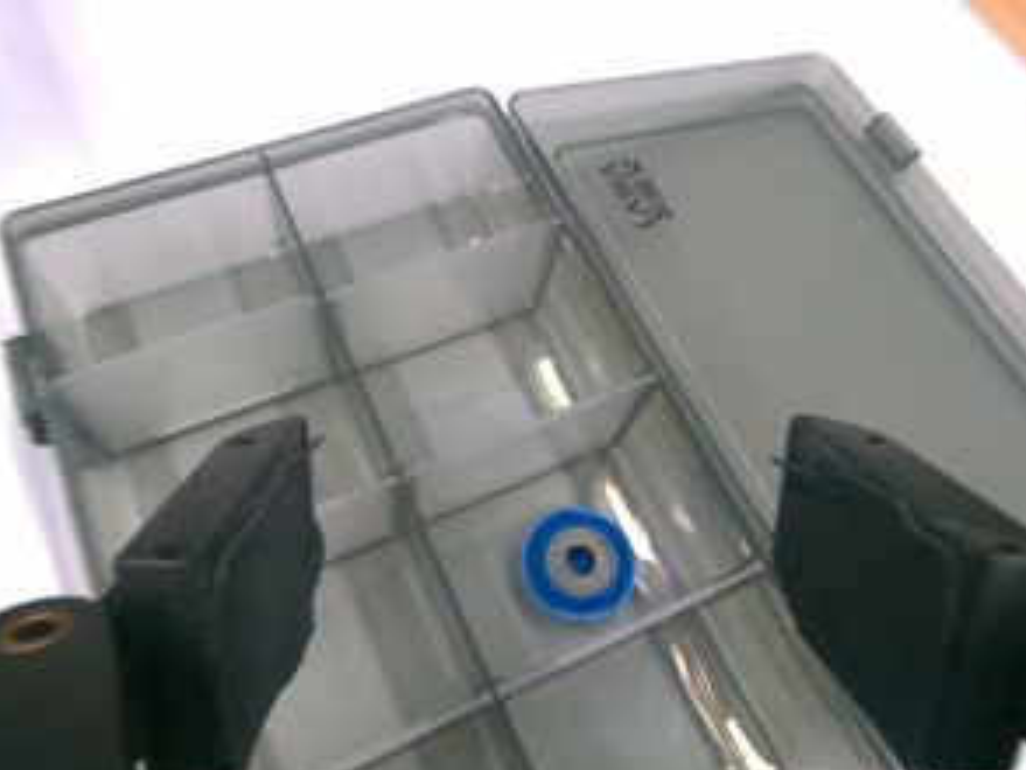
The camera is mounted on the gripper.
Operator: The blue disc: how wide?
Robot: It measures about 2.9 cm.
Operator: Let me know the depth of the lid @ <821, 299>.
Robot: Close to 23.7 cm.
